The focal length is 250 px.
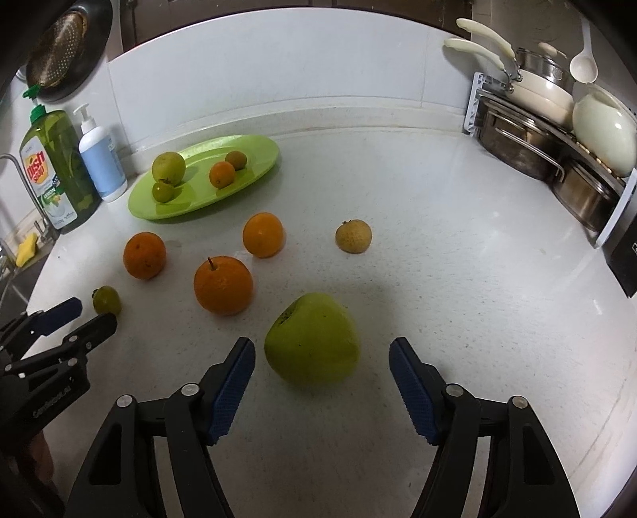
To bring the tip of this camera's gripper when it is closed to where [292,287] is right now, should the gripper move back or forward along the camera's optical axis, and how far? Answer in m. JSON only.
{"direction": "forward", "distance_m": 0.049}

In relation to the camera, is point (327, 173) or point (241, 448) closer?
point (241, 448)

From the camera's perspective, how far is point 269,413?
12.2 cm

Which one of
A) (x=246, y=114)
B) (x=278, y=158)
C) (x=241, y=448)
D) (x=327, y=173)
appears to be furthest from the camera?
(x=246, y=114)

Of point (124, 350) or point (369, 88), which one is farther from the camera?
point (369, 88)

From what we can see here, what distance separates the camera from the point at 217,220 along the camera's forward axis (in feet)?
0.761

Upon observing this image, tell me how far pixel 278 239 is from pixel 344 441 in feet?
0.481

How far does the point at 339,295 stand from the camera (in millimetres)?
173

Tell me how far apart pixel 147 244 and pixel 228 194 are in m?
0.096

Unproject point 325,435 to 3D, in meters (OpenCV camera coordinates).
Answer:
(0.002, 0.089, 0.114)

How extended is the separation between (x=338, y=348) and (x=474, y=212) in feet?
0.795

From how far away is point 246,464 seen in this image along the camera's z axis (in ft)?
0.332

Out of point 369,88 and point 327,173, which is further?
point 369,88

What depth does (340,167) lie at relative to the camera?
11.67 inches

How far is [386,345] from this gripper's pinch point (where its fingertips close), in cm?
4.5

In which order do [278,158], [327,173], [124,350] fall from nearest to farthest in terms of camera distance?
[124,350] < [327,173] < [278,158]

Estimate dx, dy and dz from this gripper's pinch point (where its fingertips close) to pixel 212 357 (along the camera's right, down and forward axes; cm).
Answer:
(-7.3, 1.8, 1.4)

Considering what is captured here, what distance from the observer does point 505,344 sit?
0.462 feet

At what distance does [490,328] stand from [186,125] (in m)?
0.509

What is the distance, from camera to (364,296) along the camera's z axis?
0.172 meters

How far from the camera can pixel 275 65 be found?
0.294 m

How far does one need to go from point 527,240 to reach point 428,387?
26.3 cm

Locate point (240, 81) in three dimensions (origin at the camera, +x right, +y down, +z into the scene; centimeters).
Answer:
(-13.6, -32.1, 29.9)

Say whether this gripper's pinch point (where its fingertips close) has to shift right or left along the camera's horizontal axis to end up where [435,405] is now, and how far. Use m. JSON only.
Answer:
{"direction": "right", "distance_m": 0.036}

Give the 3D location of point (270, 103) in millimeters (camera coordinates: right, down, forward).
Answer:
(-91, -298, 348)

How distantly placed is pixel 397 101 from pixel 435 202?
301 millimetres

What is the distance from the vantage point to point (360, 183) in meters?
0.270
